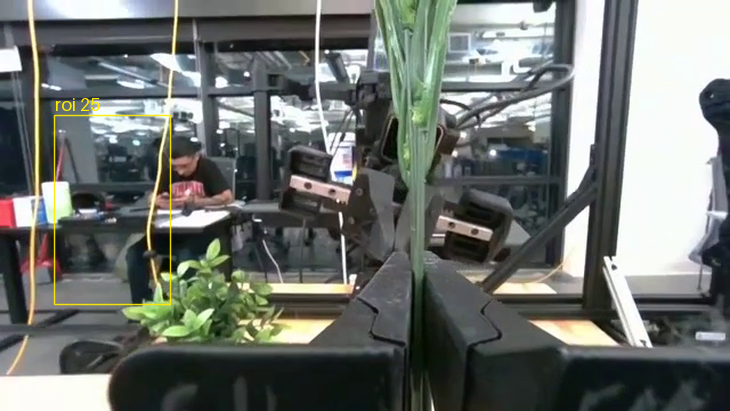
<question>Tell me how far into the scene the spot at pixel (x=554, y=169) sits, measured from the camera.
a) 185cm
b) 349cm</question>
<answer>b)</answer>
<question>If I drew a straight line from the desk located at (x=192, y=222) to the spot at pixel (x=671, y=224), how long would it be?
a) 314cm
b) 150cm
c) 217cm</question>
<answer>a)</answer>
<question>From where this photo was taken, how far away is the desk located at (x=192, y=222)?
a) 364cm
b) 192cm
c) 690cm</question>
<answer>b)</answer>
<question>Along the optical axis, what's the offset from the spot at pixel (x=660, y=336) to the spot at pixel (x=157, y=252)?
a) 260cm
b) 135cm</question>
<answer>b)</answer>
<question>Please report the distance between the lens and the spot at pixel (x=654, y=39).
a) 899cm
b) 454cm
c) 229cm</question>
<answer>c)</answer>
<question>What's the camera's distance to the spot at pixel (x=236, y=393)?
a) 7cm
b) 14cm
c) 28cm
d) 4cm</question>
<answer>d)</answer>
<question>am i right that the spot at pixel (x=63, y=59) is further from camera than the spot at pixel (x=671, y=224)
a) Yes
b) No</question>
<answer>a)</answer>
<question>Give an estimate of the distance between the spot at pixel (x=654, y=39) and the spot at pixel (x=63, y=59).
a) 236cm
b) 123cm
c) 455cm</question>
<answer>c)</answer>
